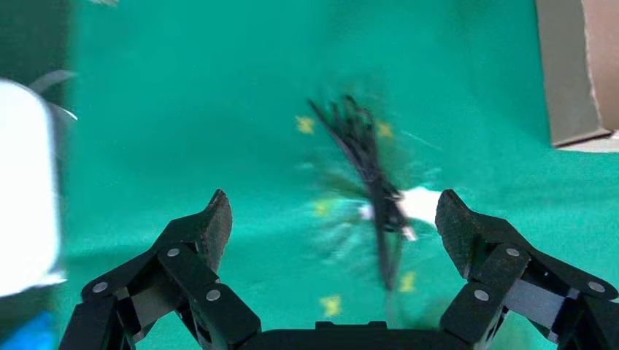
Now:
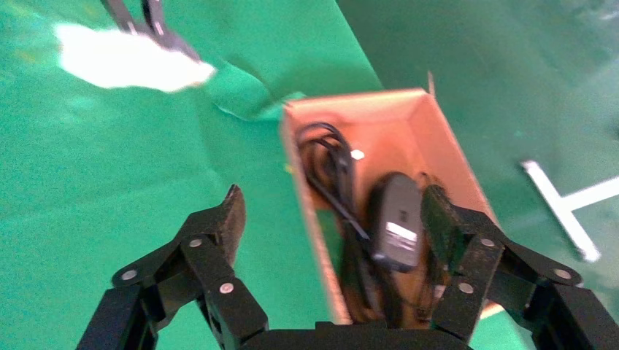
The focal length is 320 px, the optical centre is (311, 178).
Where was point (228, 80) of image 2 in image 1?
out of view
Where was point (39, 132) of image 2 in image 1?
out of view
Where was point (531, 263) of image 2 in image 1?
on the gripper
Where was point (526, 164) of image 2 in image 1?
out of view
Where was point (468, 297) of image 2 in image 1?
on the gripper
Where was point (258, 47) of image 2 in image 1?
out of view
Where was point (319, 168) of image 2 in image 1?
out of view
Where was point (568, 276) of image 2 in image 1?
on the gripper
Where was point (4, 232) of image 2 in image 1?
out of view
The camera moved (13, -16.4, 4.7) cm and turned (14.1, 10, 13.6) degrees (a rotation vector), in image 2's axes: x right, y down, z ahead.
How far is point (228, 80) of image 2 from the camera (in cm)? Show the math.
In image 1: out of view, so can't triangulate
Depth ≈ 40.4 cm
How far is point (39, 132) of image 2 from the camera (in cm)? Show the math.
In image 1: out of view, so can't triangulate
Depth ≈ 31.3 cm
